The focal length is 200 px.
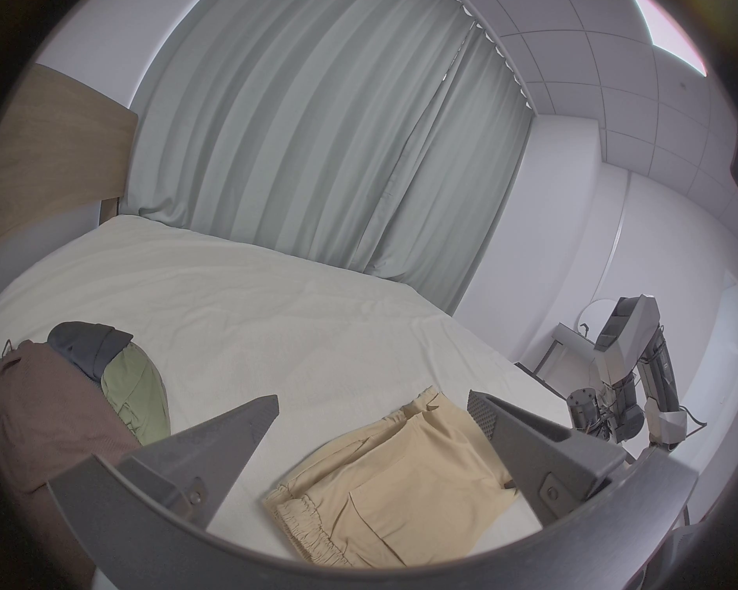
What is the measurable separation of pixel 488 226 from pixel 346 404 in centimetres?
217.0

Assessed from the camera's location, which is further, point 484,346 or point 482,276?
point 482,276

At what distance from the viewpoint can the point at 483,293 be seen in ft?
6.60

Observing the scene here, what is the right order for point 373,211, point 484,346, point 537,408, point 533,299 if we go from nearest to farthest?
point 537,408 < point 484,346 < point 373,211 < point 533,299

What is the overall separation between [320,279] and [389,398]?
2.198 feet

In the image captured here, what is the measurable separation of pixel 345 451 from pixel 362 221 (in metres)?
1.25

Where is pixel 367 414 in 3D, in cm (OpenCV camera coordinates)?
(-0.3, 21.6, 33.5)

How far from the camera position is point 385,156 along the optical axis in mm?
1123

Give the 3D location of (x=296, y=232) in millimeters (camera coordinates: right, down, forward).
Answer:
(-416, -359, 1107)

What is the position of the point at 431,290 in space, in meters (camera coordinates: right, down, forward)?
(0.597, -0.045, 1.886)

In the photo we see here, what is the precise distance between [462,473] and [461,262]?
6.273ft

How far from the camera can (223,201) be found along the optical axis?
83.0 centimetres

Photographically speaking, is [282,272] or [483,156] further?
[483,156]

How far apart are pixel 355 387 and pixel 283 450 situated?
0.20m

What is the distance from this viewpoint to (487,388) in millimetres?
564

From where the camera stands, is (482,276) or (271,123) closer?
(271,123)

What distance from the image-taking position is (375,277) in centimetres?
145.7

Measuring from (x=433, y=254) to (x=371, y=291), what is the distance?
33.41 inches

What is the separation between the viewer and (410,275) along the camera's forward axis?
1685mm

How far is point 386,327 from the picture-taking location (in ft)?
2.38

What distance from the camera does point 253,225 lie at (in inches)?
38.10

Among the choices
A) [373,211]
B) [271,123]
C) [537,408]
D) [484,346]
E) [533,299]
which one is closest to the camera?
[537,408]

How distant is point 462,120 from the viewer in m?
1.17
